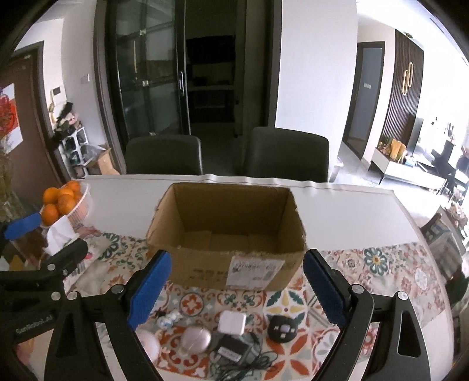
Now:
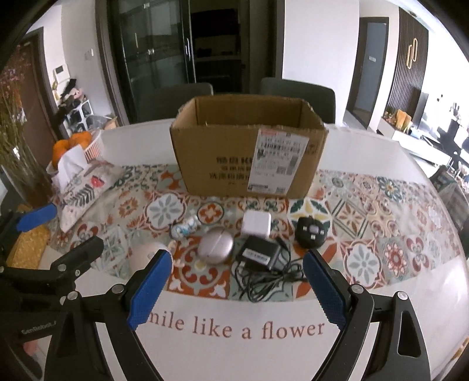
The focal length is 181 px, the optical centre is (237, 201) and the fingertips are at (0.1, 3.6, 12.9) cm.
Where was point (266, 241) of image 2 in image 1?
[239, 340]
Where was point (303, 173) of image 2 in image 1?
[280, 278]
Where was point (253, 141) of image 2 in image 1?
[228, 263]
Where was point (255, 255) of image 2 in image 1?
[228, 353]
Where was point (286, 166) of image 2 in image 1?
[262, 276]
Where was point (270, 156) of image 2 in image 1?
[245, 271]
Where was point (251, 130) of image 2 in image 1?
[225, 256]
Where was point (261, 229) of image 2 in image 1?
[236, 329]
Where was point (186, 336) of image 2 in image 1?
out of view
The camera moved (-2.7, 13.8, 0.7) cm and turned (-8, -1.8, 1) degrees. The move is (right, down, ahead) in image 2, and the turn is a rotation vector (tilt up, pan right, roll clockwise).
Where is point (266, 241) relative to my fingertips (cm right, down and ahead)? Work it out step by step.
In image 1: (239, 340)
Lens distortion: too large to triangulate
Estimated depth ≈ 25.5 cm
Right of the camera ≈ 4.3 cm
Down from the camera ≈ 5.7 cm
Offset = (right, down, depth) - fingertips = (4.3, 5.7, 25.5) - (0.1, 3.6, 12.9) = (4.2, 2.1, 12.6) cm
If I closed now, would that point be between the fingertips? no
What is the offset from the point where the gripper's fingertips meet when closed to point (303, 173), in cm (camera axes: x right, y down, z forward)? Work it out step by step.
In image 1: (280, 278)
Lens distortion: too large to triangulate
Estimated depth ≈ 29.0 cm
Right of the camera ≈ 11.3 cm
Down from the camera ≈ -4.8 cm
Offset = (right, down, depth) - fingertips = (11.3, -4.8, 29.0) - (0.1, 3.6, 12.9) = (11.2, -8.4, 16.1) cm
If I closed now, would that point be between the fingertips? no
